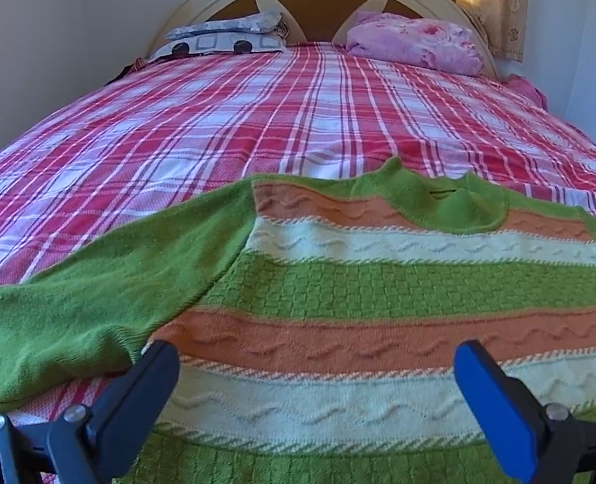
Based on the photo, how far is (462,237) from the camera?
0.239 meters

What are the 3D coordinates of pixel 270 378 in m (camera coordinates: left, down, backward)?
(0.014, 0.067, -0.151)

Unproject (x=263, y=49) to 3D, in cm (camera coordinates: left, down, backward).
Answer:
(15.3, -81.0, -121.2)

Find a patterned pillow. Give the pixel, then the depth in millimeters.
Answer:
(222, 37), 1198 millimeters

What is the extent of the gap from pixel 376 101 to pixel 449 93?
0.301m

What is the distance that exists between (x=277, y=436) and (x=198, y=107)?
549 mm

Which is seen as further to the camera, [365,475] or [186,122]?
[186,122]

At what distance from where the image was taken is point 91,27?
1.420m

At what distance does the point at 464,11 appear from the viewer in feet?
4.080

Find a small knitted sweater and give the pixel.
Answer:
[378,312]

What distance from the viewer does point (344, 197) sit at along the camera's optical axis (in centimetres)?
28.1

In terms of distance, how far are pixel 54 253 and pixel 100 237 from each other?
0.055m

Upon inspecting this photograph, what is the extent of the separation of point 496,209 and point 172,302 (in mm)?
284

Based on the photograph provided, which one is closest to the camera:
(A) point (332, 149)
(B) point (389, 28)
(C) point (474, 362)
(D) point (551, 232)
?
(C) point (474, 362)

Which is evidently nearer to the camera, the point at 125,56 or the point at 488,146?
the point at 488,146

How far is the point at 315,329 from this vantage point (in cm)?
17.5

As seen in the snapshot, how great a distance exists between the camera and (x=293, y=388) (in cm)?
14.7

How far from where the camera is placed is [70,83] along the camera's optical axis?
55.96 inches

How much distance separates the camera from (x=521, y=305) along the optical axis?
0.174 meters
